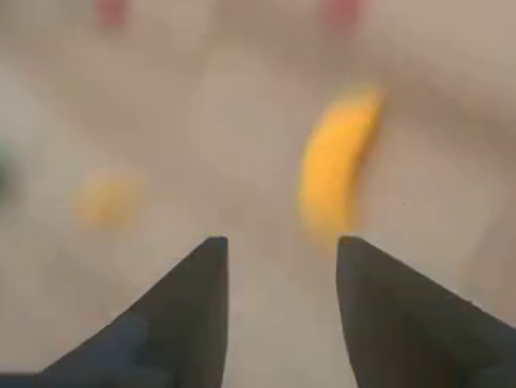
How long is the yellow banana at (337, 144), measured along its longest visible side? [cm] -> 10.4cm
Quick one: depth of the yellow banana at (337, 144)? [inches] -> 13.8in
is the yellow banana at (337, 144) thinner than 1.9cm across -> No
